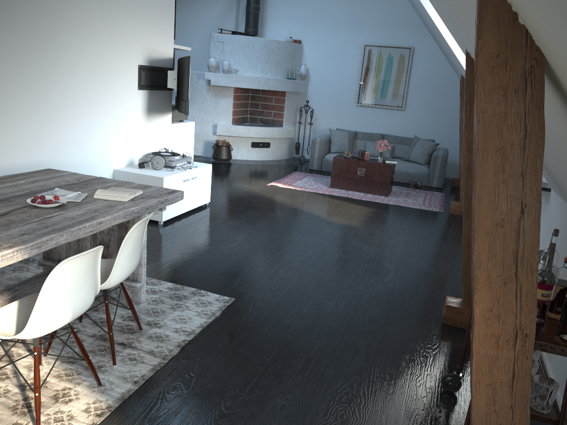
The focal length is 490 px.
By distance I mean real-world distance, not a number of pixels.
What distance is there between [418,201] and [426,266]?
2918 mm

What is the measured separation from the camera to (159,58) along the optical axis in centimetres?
560

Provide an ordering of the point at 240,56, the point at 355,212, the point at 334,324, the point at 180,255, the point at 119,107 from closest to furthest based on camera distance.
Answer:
the point at 334,324 < the point at 180,255 < the point at 119,107 < the point at 355,212 < the point at 240,56

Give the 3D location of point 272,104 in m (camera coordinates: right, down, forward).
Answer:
(-0.22, -2.18, 9.94)

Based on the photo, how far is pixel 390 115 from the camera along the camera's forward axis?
9.78m

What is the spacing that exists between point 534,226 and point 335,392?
1.69 meters

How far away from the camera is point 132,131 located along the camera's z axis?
17.6 feet

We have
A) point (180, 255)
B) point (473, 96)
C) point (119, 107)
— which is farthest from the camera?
point (119, 107)

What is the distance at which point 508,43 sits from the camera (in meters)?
1.14

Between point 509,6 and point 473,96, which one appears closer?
point 509,6

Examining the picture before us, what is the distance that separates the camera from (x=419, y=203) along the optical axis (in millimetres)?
7197

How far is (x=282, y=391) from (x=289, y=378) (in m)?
0.12

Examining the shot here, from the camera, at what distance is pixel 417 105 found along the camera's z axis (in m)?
9.58

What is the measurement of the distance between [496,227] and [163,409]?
1.80 m

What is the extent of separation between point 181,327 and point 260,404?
0.87 meters

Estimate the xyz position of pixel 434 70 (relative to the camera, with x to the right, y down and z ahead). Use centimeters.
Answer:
(288, -270, 933)

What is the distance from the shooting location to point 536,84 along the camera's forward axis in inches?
44.8

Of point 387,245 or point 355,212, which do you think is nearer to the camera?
point 387,245

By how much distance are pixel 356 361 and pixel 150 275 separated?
5.87ft

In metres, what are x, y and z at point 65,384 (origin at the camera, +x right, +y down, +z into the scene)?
(-1.08, 0.86, 2.44)

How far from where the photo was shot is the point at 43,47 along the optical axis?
4042mm

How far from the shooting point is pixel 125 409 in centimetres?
231

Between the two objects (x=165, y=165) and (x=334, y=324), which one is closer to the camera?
(x=334, y=324)
